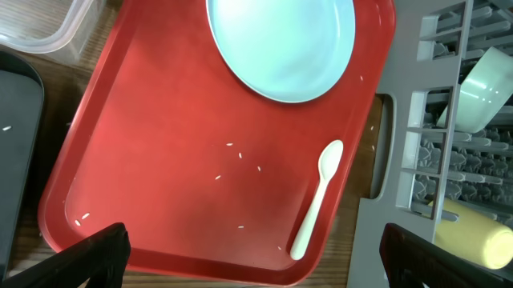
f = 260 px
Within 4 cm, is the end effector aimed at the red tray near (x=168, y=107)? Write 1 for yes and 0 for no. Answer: 0
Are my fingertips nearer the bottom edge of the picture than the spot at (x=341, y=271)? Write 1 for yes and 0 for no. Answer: 0.
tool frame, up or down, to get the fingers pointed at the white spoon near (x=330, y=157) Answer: It's down in the gripper's frame.
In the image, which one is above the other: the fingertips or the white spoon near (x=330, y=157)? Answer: The white spoon near (x=330, y=157) appears above the fingertips in the image.
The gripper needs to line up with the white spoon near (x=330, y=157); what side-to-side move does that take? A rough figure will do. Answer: Just about 9 cm to the right.
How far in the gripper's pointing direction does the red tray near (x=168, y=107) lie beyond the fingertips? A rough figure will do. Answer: It's 17 cm.
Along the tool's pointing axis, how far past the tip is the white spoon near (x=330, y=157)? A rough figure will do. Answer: About 22 cm along the axis.
